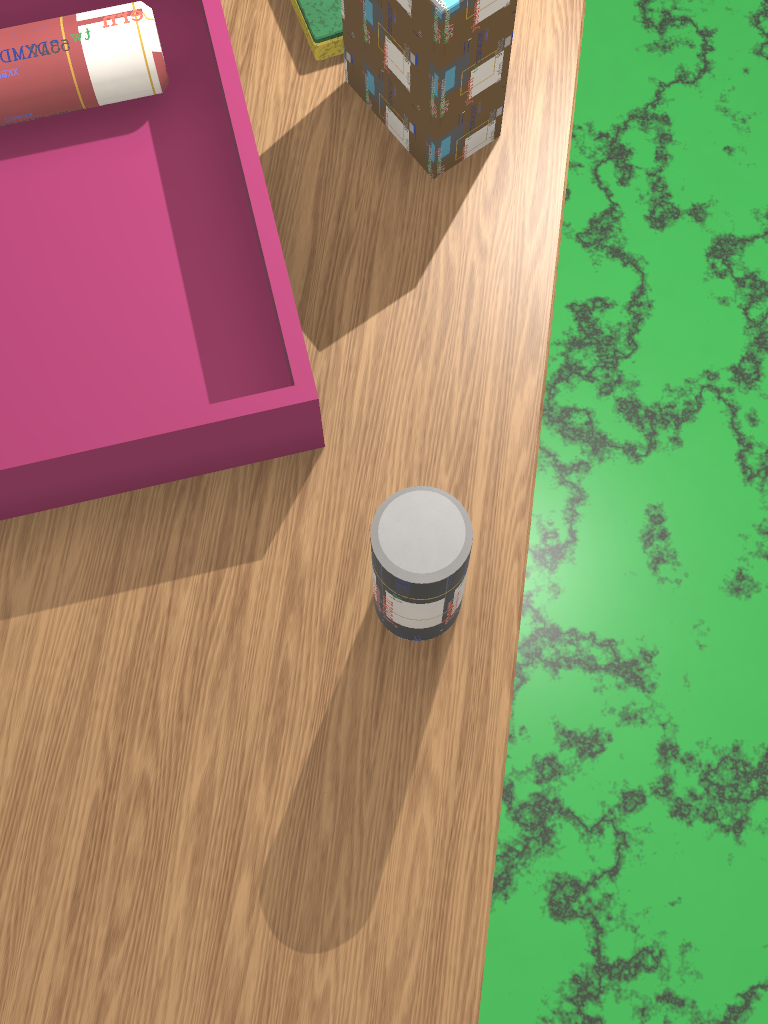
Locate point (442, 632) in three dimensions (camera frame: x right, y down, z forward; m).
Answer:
(0.035, 0.072, 0.791)

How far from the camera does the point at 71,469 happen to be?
2.554 ft

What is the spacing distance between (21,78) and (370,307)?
27.3 centimetres

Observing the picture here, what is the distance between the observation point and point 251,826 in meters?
0.763

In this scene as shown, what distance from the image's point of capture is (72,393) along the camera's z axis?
0.850 m

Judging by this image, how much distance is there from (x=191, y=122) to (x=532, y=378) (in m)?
0.300

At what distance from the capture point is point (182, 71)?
0.930 m

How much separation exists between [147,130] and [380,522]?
1.282 ft

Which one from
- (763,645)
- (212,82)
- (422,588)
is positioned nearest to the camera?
(422,588)

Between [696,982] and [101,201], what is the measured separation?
105.8 cm

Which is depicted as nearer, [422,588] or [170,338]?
[422,588]

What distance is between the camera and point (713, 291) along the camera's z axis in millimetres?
1728

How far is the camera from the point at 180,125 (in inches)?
36.04

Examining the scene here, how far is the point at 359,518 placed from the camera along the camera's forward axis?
0.824 meters

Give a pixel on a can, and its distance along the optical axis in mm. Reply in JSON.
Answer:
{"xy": [420, 561], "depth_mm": 674}

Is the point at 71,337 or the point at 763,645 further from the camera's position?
the point at 763,645

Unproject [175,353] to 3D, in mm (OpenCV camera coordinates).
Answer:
(-135, -103, 858)

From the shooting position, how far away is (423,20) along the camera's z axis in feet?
2.525
